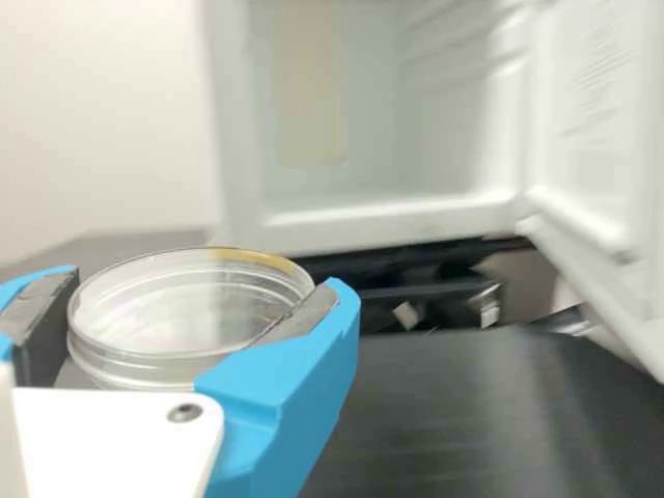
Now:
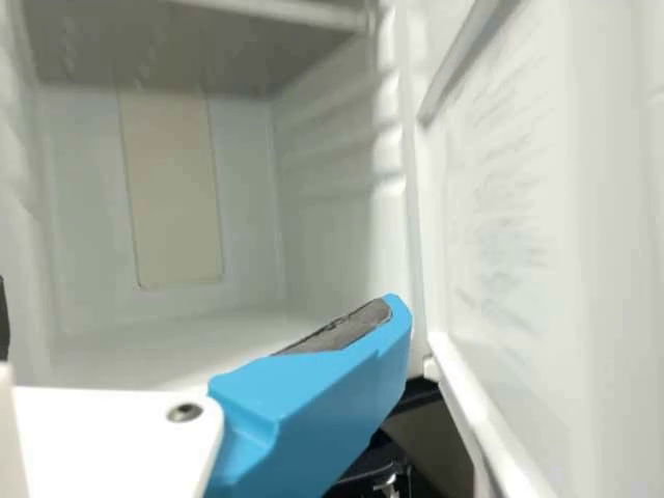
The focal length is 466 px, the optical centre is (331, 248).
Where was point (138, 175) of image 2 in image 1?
[284, 65]
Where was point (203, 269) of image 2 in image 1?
[331, 149]
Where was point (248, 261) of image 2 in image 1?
[367, 145]
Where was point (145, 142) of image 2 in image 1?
[291, 36]
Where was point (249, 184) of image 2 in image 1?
[372, 75]
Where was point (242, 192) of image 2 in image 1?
[366, 83]
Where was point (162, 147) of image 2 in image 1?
[303, 41]
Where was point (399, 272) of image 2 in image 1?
[505, 145]
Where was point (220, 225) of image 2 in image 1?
[346, 112]
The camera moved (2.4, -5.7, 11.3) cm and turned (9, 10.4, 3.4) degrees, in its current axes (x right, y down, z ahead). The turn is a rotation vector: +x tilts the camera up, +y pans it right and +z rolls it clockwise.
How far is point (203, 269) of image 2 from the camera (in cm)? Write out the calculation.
Match in image 1: (331, 149)
Lens distortion: small
Corrected for the turn = (331, 149) rotated by (-9, -10.4, -3.4) degrees = (243, 225)
Shift in y = 225 - 269 = -44 px
Pixels from centre = 225 - 248 = -23 px
Depth = (focal length × move down - pixels from centre × move ahead) / shift = (466 × (-5.7) - (-23) × 11.3) / (-44) = (-2656.2 - (-259.9)) / (-44) = -2396.3 / (-44) = 54.5 cm
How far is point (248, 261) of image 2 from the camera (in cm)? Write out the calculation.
Match in image 1: (367, 145)
Lens distortion: small
Corrected for the turn = (367, 145) rotated by (-9, -10.4, -3.4) degrees = (278, 220)
Shift in y = 220 - 261 = -41 px
Pixels from centre = 220 - 248 = -28 px
Depth = (focal length × move down - pixels from centre × move ahead) / shift = (466 × (-5.7) - (-28) × 11.3) / (-41) = (-2656.2 - (-316.4)) / (-41) = -2339.8 / (-41) = 57.1 cm
